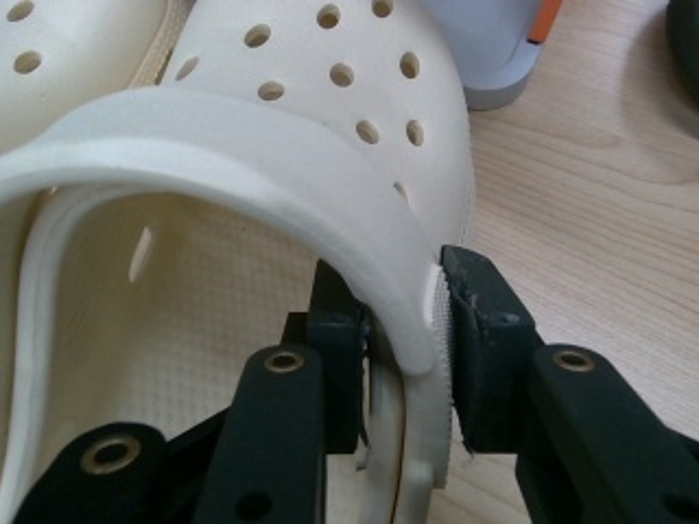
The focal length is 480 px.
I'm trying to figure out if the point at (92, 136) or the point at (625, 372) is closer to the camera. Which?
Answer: the point at (92, 136)
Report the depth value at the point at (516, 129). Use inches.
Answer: 7.6 in
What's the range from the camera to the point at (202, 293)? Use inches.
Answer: 7.2 in
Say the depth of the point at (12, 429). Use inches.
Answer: 4.0 in
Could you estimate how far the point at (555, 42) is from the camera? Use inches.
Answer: 8.1 in
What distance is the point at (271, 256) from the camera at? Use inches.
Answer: 7.2 in
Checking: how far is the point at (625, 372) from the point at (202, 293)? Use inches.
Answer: 6.1 in
